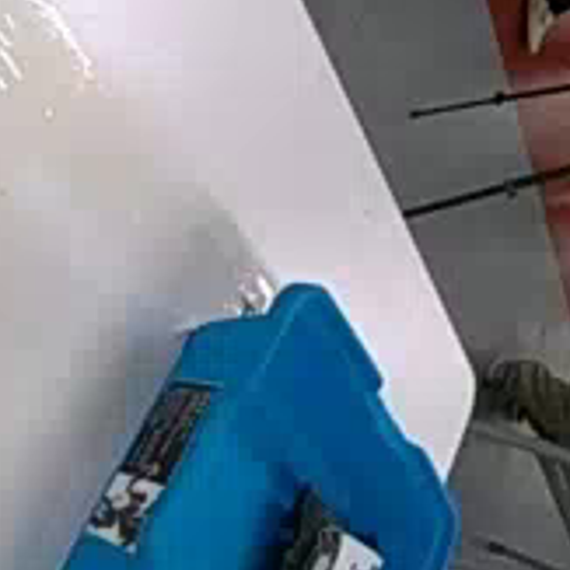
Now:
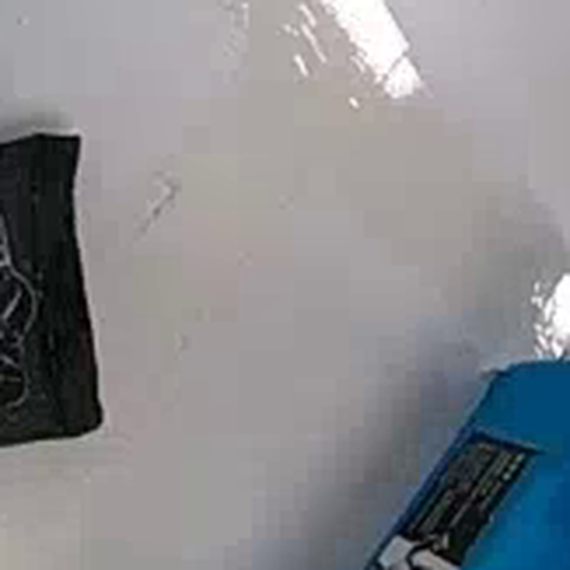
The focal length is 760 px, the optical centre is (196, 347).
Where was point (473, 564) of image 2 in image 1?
[175, 481]
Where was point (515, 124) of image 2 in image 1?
[185, 129]
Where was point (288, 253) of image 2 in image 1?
[4, 241]
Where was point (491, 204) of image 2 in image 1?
[171, 195]
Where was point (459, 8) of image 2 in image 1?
[130, 36]
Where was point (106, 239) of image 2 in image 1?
out of view
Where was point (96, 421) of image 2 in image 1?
out of view
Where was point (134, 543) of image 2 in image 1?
out of view
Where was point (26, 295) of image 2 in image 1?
out of view
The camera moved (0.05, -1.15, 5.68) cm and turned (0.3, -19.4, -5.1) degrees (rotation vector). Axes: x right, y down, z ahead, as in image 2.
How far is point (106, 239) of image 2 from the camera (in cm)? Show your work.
Match in image 1: out of view, so can't triangulate
Estimated depth ≈ 24.2 cm
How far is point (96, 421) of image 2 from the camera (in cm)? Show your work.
Match in image 1: out of view, so can't triangulate
Estimated depth ≈ 23.2 cm
